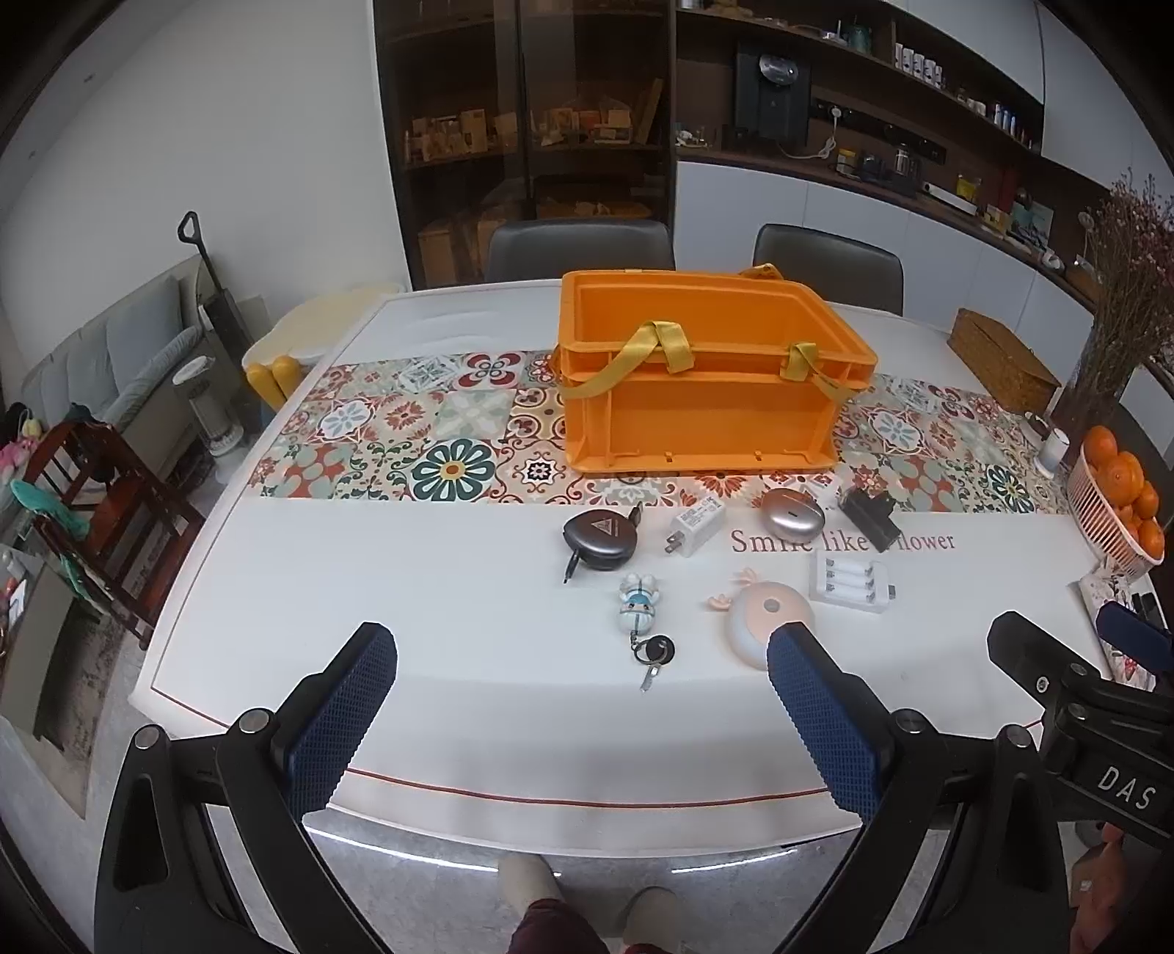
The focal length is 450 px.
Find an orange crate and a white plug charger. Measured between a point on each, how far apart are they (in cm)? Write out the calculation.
Orange crate: pixel (731, 412), depth ≈ 40.0 cm
White plug charger: pixel (690, 528), depth ≈ 35.5 cm
Gap in the image plane ≈ 11.7 cm
Depth gap = 40.0 - 35.5 = 4.5 cm
Total distance = sqrt(gap in the image plane^2 + depth gap^2) = sqrt(11.7^2 + 4.5^2) = 12.5 cm
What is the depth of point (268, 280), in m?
1.498
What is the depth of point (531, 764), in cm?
26.7
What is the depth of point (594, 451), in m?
0.436
